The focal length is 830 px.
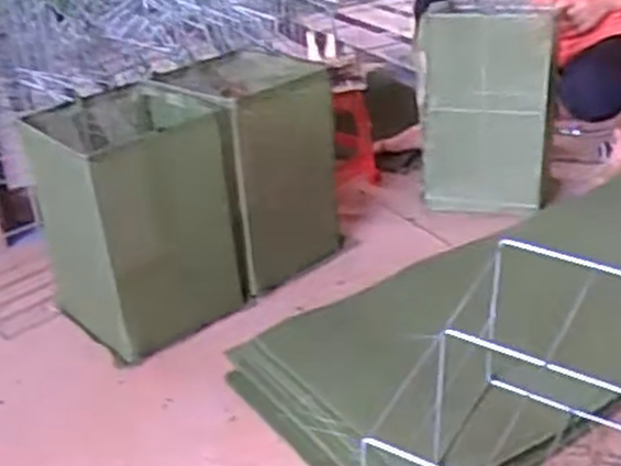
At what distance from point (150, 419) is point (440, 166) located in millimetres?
850

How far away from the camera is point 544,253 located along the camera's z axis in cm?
116.4

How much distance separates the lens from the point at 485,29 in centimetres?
173.6

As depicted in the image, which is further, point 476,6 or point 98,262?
point 476,6

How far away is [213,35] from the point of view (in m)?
2.595

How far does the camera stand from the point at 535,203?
1.832 m

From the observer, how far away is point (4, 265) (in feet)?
6.199

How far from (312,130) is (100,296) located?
1.720 ft

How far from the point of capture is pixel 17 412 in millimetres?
1444

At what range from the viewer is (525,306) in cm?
119.1

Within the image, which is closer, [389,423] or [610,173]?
[389,423]

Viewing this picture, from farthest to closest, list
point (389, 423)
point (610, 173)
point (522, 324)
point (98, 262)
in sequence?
1. point (610, 173)
2. point (98, 262)
3. point (522, 324)
4. point (389, 423)

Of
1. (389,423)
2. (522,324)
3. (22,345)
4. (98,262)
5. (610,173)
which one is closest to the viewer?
(389,423)

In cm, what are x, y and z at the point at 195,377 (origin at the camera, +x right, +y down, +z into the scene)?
(-20.1, 25.1, 144.6)

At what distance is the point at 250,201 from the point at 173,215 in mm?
151

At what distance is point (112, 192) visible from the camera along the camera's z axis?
1.669 m

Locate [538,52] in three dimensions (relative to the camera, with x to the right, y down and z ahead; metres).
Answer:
(0.471, -0.374, 1.722)

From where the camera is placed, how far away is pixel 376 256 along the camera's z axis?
70.53 inches

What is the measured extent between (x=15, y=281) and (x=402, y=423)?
3.692ft

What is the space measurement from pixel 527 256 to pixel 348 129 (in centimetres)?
100.6

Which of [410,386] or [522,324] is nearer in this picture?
[410,386]

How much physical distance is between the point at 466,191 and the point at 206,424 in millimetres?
818

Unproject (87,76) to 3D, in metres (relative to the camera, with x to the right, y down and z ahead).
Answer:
(-0.699, -0.491, 2.604)
